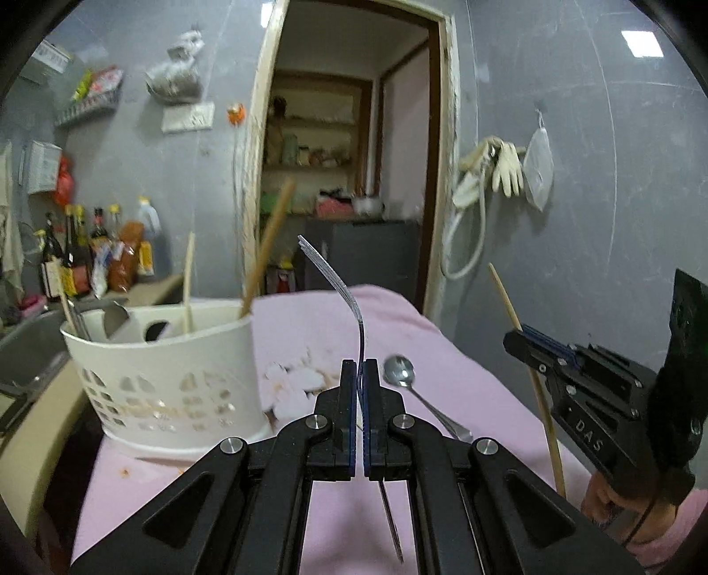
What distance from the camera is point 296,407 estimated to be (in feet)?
0.896

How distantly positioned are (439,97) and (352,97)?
4.544 feet

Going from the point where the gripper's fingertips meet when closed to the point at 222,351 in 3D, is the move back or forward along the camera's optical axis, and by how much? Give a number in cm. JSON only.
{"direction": "forward", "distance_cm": 3.5}

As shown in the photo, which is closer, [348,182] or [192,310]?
[192,310]

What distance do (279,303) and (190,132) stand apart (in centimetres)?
62.6

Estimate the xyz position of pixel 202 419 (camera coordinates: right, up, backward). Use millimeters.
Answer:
(-117, -92, -169)

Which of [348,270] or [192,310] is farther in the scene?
[348,270]

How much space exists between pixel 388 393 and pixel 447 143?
1090 millimetres

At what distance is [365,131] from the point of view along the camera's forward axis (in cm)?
188.0

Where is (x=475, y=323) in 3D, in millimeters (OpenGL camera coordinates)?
(488, -100, -1027)

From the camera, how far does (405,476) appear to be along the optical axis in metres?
0.071

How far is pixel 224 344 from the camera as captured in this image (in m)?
0.165

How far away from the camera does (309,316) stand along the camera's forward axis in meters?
0.495

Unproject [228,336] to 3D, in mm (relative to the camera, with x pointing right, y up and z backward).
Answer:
(-84, -25, -166)

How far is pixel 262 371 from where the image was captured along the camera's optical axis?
32.9 centimetres

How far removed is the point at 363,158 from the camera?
6.393 feet

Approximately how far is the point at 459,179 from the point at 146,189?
1112mm

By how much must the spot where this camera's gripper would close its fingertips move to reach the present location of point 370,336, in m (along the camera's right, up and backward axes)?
(0.025, -0.028, -0.311)

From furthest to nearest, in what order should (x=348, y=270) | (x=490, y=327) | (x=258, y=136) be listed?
(x=348, y=270), (x=490, y=327), (x=258, y=136)

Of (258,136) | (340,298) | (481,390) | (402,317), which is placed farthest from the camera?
(258,136)

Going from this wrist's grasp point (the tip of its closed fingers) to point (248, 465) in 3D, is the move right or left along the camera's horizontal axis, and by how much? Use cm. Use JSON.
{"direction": "left", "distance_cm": 3.2}

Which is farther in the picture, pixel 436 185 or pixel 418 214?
pixel 418 214

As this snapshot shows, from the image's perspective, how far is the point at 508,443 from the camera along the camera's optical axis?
0.717ft

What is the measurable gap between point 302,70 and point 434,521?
2.409 metres

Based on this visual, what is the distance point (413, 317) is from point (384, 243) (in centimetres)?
90.3

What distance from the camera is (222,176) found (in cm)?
69.2

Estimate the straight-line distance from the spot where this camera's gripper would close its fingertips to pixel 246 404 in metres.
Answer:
0.114
